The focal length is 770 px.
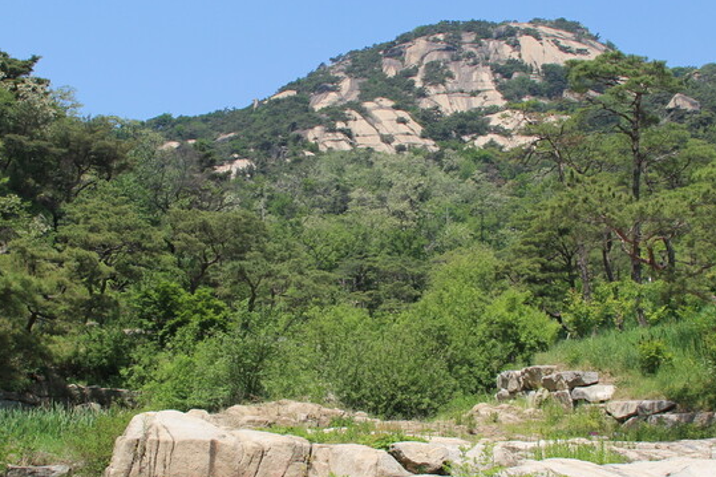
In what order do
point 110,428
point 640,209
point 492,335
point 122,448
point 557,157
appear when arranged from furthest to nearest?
1. point 557,157
2. point 492,335
3. point 640,209
4. point 110,428
5. point 122,448

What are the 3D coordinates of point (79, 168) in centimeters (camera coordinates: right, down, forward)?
(-1291, -325, 3508)

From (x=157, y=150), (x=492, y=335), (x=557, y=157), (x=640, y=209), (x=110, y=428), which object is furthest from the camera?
(x=157, y=150)

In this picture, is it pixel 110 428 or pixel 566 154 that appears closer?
pixel 110 428

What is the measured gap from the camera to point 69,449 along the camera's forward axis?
11.2 metres

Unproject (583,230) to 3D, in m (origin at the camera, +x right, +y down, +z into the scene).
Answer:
(4.60, -0.14, 16.10)

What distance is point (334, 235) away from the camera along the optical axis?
48730mm

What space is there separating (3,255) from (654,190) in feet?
64.7

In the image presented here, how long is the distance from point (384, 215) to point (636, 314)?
1499 inches

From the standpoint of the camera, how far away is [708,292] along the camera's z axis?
13673 millimetres

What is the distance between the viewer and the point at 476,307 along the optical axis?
1022 inches

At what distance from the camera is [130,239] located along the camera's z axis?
26298 mm

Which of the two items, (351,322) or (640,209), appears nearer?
(640,209)

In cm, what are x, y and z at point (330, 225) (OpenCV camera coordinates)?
(-201, -90, 5418)

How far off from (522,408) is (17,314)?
10.3 meters

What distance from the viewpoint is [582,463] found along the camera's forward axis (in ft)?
28.6

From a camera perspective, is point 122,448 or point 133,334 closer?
point 122,448

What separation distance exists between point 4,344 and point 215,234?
16697 mm

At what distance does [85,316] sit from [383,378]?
36.9 feet

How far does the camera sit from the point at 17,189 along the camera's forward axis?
35.1 m

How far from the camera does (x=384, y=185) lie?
75.7 m

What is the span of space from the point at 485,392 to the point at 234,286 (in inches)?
538

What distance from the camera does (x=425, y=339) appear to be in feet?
64.6
